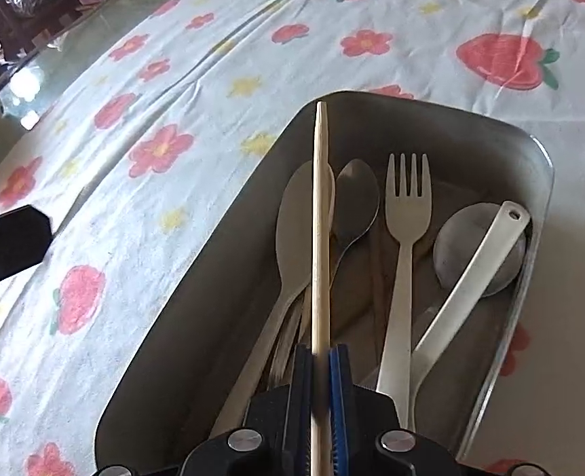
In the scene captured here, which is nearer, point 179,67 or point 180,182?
point 180,182

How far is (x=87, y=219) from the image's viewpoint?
0.941ft

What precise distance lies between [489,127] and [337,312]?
0.11 meters

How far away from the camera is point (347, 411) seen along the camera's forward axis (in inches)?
3.46

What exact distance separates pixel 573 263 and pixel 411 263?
0.278ft

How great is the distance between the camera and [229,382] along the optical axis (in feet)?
0.62

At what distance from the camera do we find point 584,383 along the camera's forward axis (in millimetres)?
143

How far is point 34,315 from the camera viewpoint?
25.2 centimetres

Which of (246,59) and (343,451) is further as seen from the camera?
(246,59)

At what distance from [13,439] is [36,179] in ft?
0.80

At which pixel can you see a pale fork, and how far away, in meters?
[408, 233], 0.202 meters

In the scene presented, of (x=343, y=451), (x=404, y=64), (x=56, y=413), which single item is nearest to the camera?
(x=343, y=451)

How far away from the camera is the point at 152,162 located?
300 mm

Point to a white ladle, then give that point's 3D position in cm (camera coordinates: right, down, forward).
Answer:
(472, 273), at (7.3, 1.4, 15.8)

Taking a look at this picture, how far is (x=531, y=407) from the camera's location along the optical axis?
0.15 metres

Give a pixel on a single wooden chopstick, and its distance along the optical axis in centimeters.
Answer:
[319, 233], 14.3 centimeters

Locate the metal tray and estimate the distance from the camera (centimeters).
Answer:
[201,273], 17.0 centimeters

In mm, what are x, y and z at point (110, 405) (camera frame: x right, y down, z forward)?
(-70, 62, 139)

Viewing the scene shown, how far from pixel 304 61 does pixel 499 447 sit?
302mm

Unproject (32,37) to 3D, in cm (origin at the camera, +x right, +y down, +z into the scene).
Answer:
(-102.7, -78.7, 126.7)

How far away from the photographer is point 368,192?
0.705 ft
